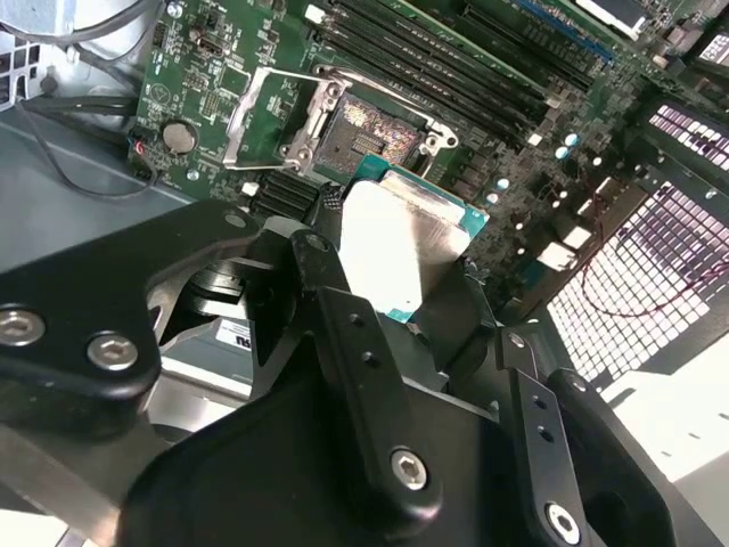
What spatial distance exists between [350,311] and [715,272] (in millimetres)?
222

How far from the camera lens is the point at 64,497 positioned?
0.176ft

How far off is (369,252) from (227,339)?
134 millimetres

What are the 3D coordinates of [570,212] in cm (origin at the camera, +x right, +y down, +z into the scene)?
(14.4, -4.1, 31.1)

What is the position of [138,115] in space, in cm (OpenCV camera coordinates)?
(-14.6, -10.1, 29.1)

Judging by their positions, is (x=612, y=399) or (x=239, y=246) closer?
(x=239, y=246)

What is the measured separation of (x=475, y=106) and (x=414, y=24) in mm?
62

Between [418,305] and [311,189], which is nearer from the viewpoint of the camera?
[418,305]

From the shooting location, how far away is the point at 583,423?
0.101 metres

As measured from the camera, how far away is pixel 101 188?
289 mm

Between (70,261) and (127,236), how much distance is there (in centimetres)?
1.2

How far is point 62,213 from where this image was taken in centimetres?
25.7

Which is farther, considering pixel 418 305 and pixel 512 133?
pixel 512 133

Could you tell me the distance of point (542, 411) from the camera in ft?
0.295

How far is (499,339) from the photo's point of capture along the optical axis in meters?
0.117

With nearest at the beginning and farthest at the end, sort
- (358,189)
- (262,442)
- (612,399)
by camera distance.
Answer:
(262,442) < (358,189) < (612,399)

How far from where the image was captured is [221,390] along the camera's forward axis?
0.219m

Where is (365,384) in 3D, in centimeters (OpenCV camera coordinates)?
(0.0, 1.8, 7.2)

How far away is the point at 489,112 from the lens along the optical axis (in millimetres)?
283

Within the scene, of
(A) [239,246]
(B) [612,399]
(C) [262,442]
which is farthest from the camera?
(B) [612,399]

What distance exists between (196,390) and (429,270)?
0.137m

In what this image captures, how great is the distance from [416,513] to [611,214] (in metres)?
0.298

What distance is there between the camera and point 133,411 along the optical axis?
0.197 ft
